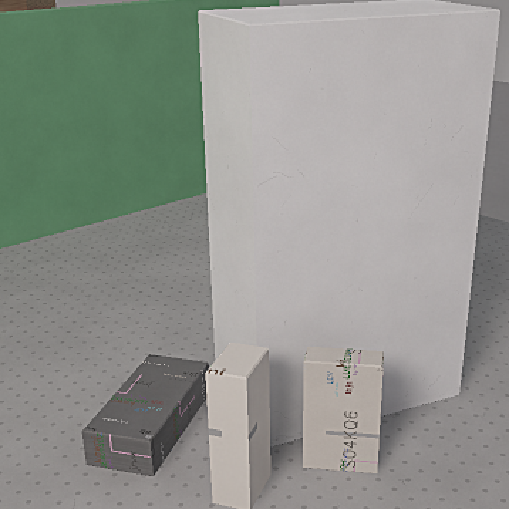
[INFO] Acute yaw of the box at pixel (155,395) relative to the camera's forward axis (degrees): 18°
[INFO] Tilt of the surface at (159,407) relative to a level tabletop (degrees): 0°
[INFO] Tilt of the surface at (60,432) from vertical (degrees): 90°
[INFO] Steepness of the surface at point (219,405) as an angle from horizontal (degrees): 90°
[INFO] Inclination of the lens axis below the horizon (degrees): 22°
